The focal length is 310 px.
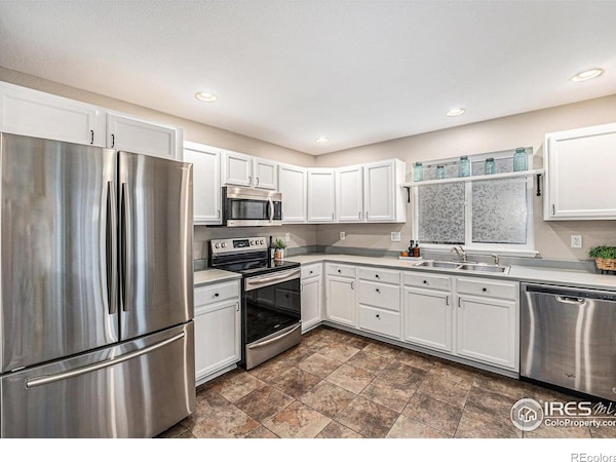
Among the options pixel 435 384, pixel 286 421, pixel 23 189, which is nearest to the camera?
pixel 23 189

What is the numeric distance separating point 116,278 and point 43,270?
1.05 feet

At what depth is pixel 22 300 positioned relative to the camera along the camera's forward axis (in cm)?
146

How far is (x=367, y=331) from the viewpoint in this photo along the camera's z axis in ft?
11.6

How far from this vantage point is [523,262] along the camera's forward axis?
10.1 ft

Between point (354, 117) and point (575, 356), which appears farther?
point (354, 117)

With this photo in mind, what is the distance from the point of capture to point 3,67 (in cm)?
212

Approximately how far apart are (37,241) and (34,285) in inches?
8.4

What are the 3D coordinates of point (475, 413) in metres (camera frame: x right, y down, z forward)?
(1.20, 1.30, 2.18)

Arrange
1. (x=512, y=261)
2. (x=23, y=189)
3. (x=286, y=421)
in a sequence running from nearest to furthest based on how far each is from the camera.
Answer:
(x=23, y=189)
(x=286, y=421)
(x=512, y=261)

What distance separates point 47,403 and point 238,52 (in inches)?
88.0

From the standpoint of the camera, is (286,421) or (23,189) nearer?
(23,189)

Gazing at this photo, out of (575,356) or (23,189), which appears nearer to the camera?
(23,189)

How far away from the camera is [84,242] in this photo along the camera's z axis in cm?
162

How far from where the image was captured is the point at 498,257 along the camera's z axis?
318 centimetres

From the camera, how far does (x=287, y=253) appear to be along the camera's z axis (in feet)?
14.1

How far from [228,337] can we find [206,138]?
2.10 m

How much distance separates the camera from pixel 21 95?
67.6 inches

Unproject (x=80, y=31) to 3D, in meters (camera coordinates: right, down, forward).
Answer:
(-1.30, -1.14, 1.75)

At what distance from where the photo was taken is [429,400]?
2346 millimetres

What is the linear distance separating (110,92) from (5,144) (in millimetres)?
1366

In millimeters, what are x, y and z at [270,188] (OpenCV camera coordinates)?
(-446, -509, 3650)

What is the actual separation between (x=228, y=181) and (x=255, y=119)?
2.31 feet
